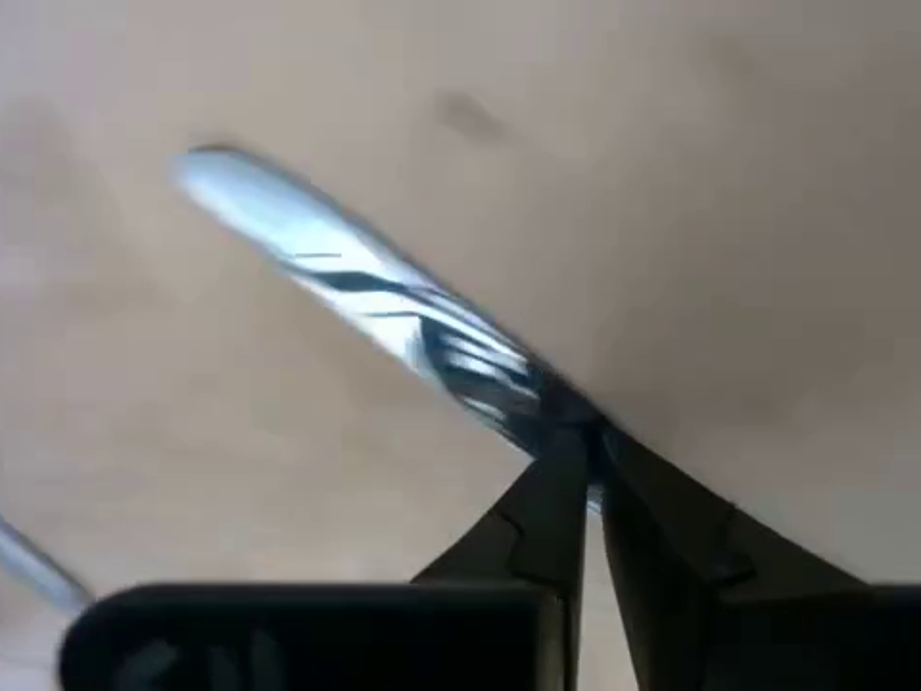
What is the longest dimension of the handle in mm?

Maybe 88 millimetres.

